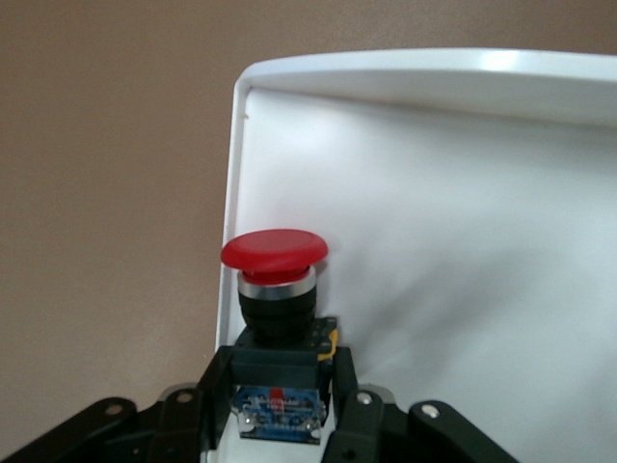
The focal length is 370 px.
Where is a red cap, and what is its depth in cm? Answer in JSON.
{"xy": [271, 256], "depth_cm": 13.0}
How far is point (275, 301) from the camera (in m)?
0.134
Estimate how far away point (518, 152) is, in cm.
13.8
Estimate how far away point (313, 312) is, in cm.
14.7
